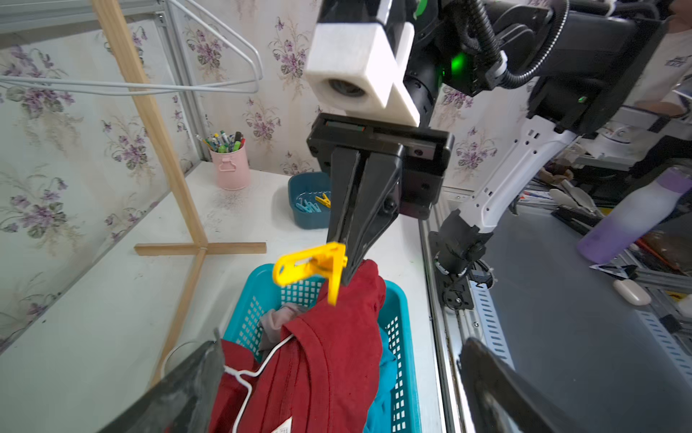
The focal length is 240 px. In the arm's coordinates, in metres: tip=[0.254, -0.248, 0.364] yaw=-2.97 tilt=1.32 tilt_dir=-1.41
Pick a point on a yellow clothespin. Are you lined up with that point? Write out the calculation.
Yellow clothespin: pixel (328, 257)
Where the gripper would land if lowered straight down: below the picture
Gap right in the picture ~ -0.008 m
Gap up in the picture ~ 0.046 m
Picture right, in the arm's axes = (cos(yaw), sin(yaw)) = (cos(-2.97), sin(-2.97)) = (-0.985, -0.171)
Picture up, in the arm's axes = (-sin(yaw), cos(yaw)) = (0.171, -0.985)
Move = gap right * picture right + gap up * picture up = -0.008 * (-0.985, -0.171) + 0.046 * (0.171, -0.985) = (0.016, -0.044) m
New position = tip + move = (0.254, -0.248) + (0.016, -0.044) = (0.270, -0.292) m
Length of the move = sqrt(0.016**2 + (-0.044)**2) = 0.047 m
Lined up (within 0.02 m)? 0.047 >= 0.02, so no
